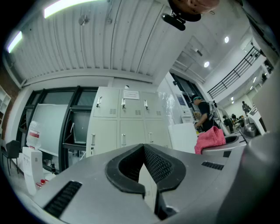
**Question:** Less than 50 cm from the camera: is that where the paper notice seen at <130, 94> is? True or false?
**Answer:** false

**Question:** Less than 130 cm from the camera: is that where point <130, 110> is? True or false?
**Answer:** true

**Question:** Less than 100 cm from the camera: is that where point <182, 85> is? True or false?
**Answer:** false

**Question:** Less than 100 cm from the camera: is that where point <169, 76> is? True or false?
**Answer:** false

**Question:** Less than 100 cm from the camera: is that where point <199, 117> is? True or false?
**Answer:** false

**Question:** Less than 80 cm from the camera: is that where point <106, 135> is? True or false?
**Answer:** true

